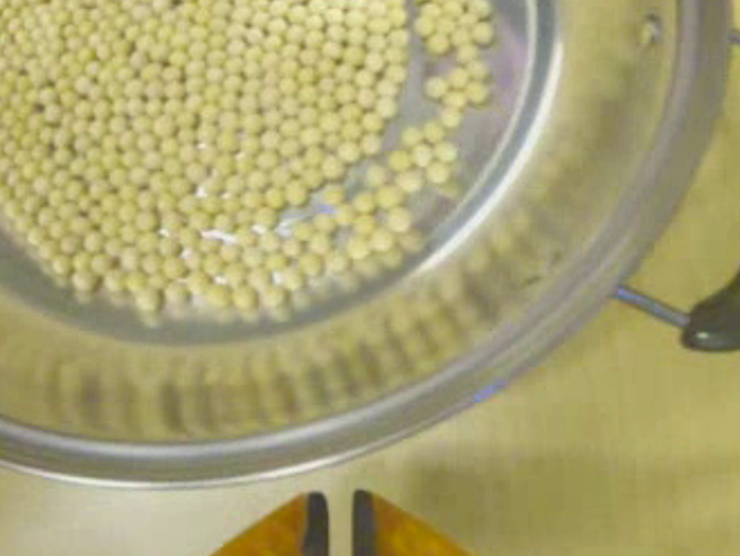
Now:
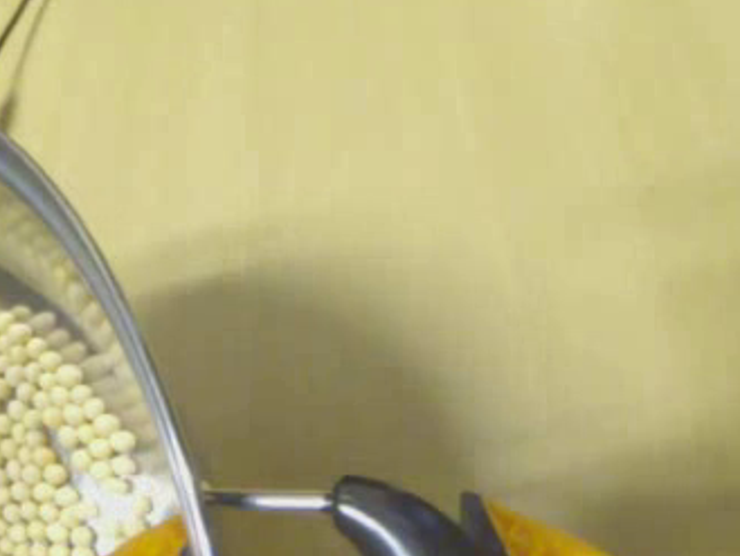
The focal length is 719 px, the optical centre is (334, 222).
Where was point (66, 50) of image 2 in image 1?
out of view
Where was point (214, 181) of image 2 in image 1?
out of view
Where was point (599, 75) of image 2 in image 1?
out of view
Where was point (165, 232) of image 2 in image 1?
out of view
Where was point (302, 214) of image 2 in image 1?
out of view
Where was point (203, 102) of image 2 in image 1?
out of view
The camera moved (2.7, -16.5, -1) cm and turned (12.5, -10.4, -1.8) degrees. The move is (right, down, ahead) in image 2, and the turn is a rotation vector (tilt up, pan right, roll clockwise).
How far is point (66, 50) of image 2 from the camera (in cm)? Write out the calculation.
Match in image 1: out of view, so can't triangulate
Estimated depth ≈ 46.8 cm
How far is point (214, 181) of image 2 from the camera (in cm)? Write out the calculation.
Match in image 1: out of view, so can't triangulate
Estimated depth ≈ 37.1 cm
